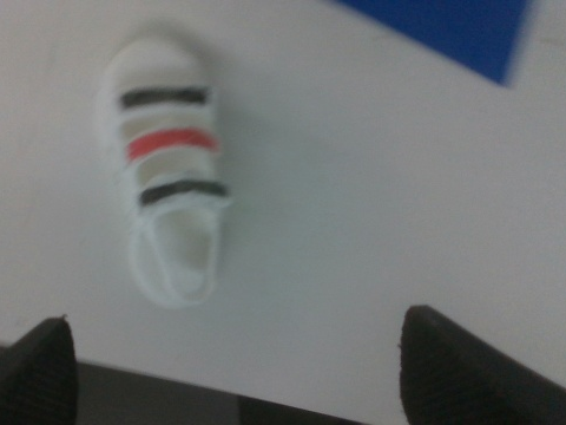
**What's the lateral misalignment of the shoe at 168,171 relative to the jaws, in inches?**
Left: 1.1in

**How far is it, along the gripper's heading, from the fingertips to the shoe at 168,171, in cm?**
Approximately 11.9cm

